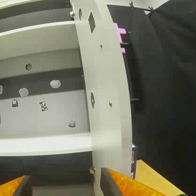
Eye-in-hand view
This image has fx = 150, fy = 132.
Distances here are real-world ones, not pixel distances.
distance between the point at (123, 50) and the point at (109, 23) = 35.8 in
lens-to-point at (142, 21) distance = 44.9 in
the point at (135, 173) distance from the point at (32, 6) = 35.4 in
